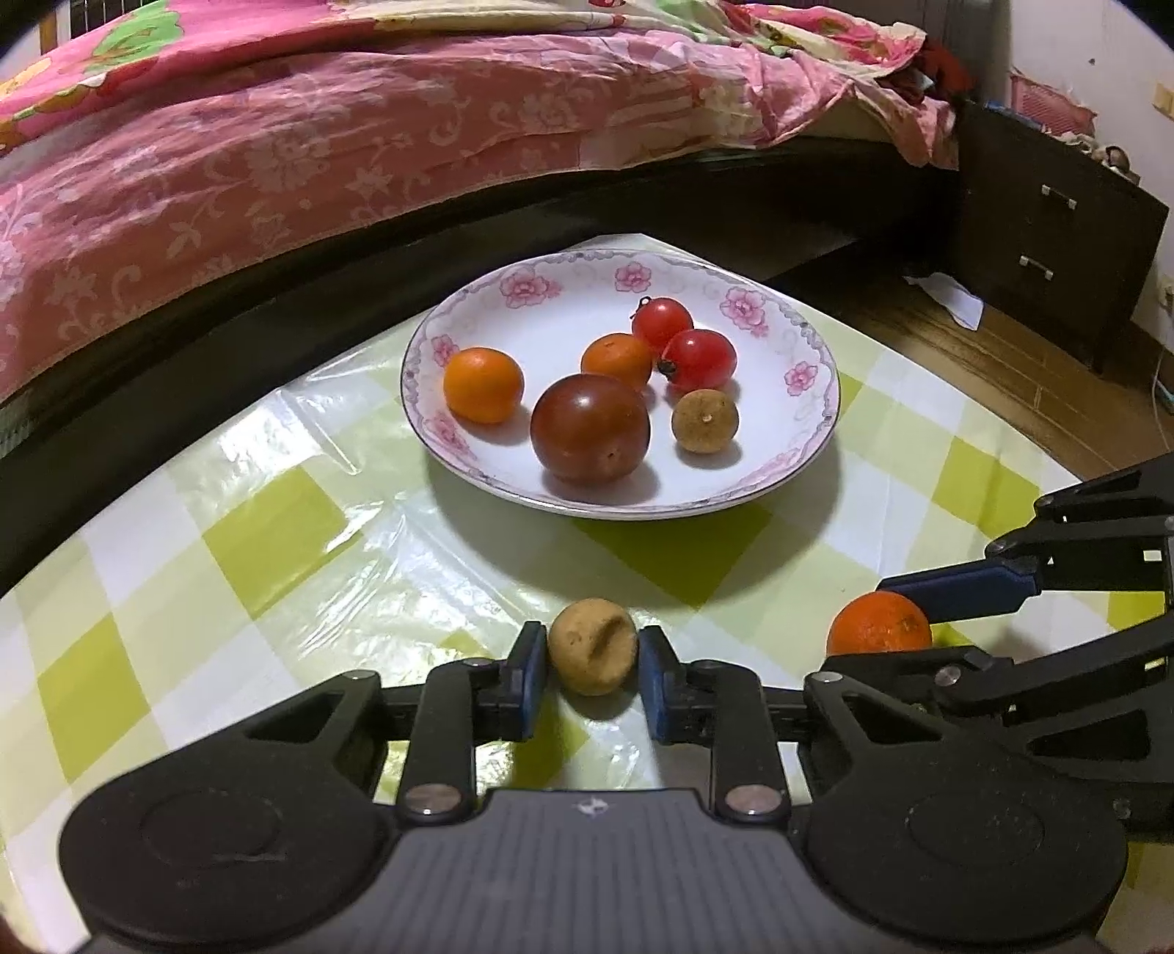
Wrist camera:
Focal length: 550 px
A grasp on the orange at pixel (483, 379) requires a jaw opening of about 3.2 cm.
